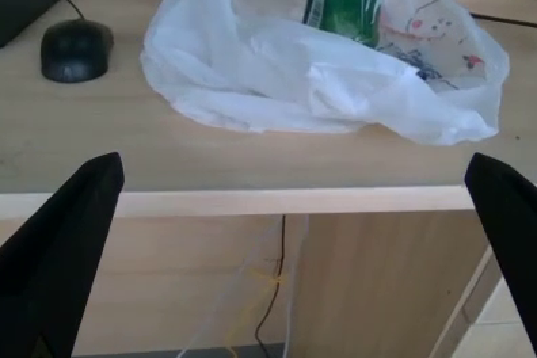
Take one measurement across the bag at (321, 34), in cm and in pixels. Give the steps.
Physical size ~ 26.5 cm
Edge pixels: (150, 22), (499, 47)
Size in the image = sqrt((499 - 150)**2 + (47 - 22)**2) = 350 px
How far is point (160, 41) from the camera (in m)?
0.328
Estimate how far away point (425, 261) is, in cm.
42.5
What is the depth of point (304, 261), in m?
0.862
